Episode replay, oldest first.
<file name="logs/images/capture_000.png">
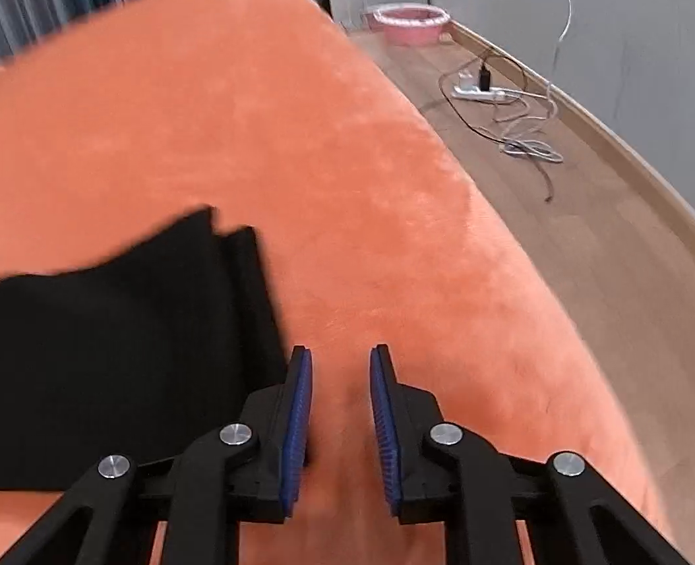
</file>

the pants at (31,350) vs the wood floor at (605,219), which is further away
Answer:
The more distant is the wood floor.
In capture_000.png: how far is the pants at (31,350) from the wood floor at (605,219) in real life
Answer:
Somewhere around 1056 mm.
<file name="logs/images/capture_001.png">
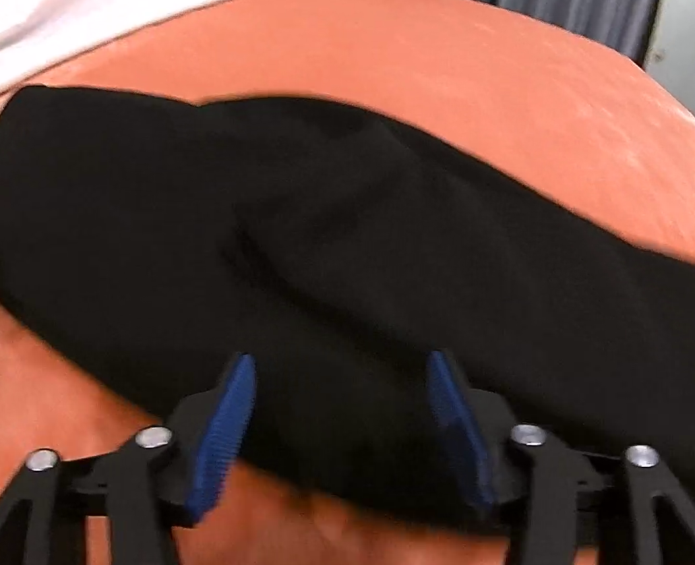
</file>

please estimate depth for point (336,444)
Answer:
132 mm, roughly.
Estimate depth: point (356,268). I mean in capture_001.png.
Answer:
183 mm, roughly.
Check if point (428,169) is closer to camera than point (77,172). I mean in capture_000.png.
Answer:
yes
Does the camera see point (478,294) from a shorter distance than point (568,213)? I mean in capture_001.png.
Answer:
yes
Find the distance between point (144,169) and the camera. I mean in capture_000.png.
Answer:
I'd estimate 261 mm.
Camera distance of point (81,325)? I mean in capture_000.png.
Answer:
The depth is 168 mm.
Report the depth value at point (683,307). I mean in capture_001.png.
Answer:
Approximately 195 mm.
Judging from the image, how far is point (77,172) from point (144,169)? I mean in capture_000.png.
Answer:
It comes to 87 mm.
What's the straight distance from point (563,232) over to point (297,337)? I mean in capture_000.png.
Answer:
The distance is about 857 mm.
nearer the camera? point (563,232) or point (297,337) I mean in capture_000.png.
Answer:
Point (297,337), by the look of it.
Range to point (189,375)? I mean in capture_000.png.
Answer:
About 149 mm from the camera.
